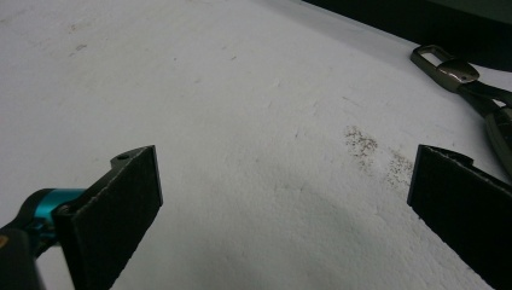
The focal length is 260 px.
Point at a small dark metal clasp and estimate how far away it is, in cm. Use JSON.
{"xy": [454, 73], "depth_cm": 16.1}
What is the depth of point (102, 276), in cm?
6.2
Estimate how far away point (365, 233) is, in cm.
12.0
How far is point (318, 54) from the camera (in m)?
0.19
